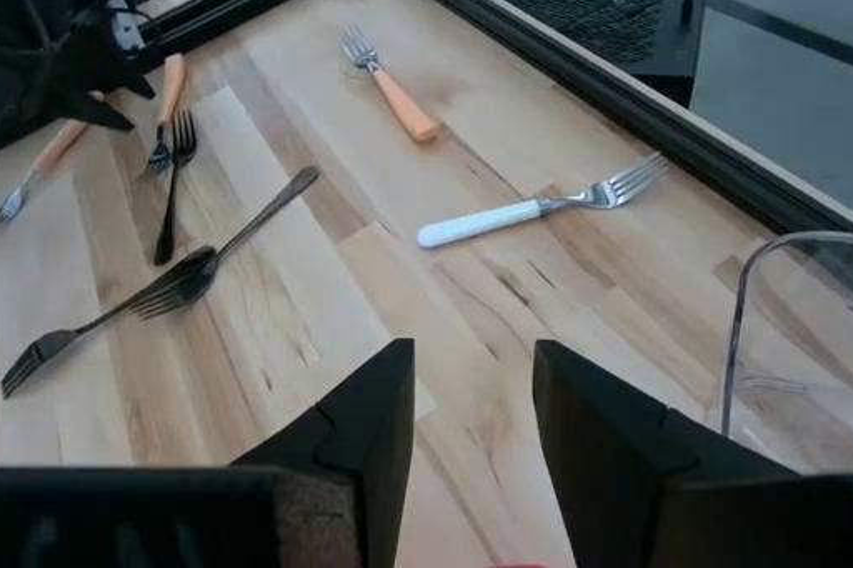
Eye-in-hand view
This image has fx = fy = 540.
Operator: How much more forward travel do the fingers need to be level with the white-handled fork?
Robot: Along the gripper's pointing direction, the white-handled fork lies ahead of the fingertips by 26.4 cm.
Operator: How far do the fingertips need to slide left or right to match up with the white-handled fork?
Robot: The side-to-side move that centers the gripper on the white-handled fork is 5.9 cm right.
